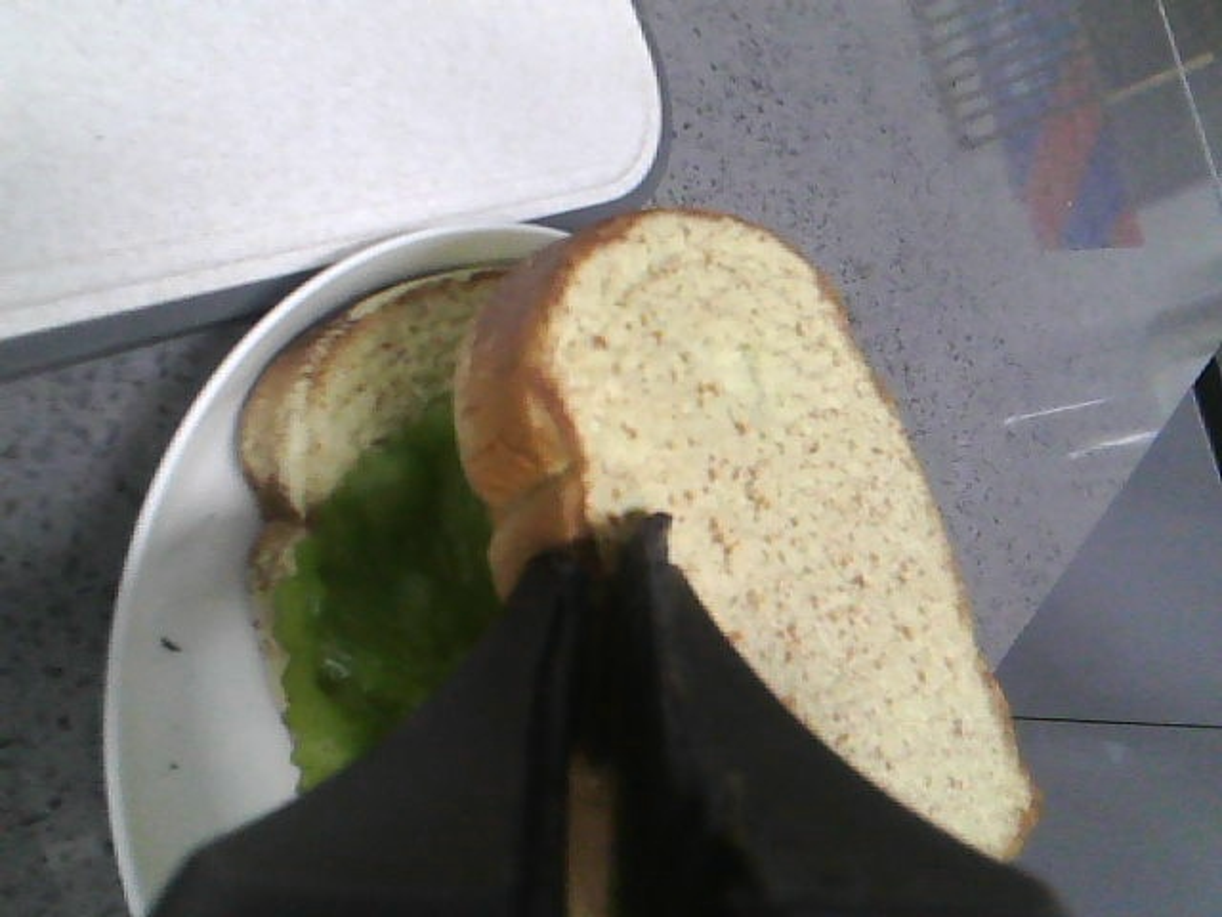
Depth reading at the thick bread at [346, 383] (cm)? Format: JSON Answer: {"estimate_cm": 16.4}
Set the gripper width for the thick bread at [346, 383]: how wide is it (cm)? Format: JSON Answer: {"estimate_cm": 2.2}
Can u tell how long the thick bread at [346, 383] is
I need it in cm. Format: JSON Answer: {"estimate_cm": 6.1}
